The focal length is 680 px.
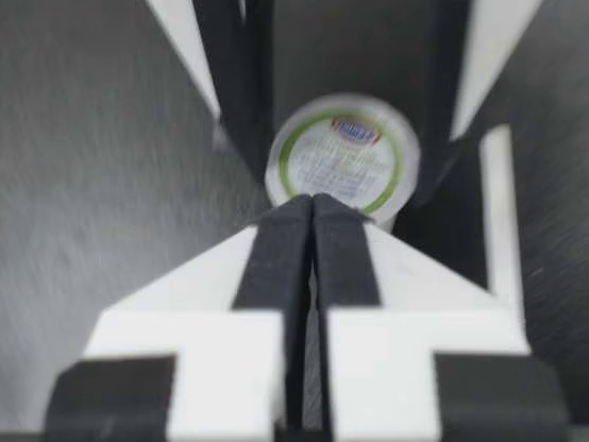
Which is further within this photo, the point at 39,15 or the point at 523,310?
the point at 39,15

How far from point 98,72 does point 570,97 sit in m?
0.203

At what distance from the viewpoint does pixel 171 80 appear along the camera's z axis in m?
0.300

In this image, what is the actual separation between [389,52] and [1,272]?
0.185m

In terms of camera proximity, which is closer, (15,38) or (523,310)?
(523,310)

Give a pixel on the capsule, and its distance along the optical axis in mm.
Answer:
(342, 160), 220 mm

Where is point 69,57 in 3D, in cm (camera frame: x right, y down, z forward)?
(-10.4, -7.5, 31.2)

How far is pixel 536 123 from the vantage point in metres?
0.266

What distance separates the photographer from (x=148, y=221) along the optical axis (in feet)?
0.903

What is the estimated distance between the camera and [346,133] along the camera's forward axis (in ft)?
0.734

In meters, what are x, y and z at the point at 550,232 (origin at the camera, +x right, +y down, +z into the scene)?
(0.094, 0.004, 0.249)

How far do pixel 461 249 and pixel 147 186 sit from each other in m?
0.129

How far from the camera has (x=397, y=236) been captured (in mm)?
257

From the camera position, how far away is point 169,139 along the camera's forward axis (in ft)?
0.945

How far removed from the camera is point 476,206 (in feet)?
0.843

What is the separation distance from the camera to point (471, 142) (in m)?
0.267
